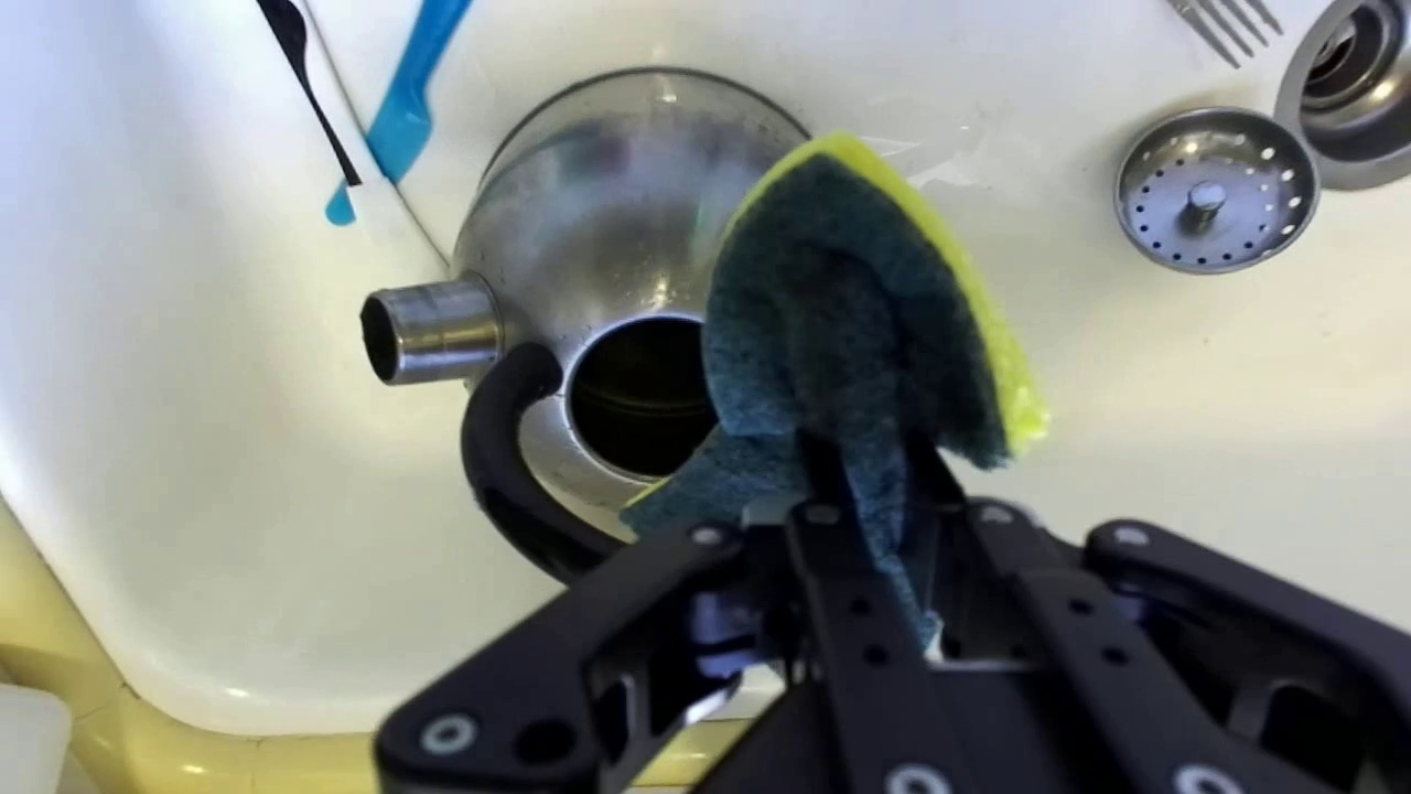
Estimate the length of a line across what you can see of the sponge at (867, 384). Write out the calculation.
Actual size ≈ 6.2 cm
Edges: (704, 319), (1024, 447)
Size in pixels = √((1024 - 704)² + (447 - 319)²) = 345 px
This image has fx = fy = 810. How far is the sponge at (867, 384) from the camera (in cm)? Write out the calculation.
Depth = focal length × actual size / size in pixels = 810 × 6.2 / 345 = 14.6 cm
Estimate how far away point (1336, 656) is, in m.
0.10
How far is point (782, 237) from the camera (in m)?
0.14
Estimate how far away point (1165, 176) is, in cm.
37.6
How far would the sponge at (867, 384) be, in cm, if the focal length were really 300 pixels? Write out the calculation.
Depth = focal length × actual size / size in pixels = 300 × 6.2 / 345 = 5.4 cm
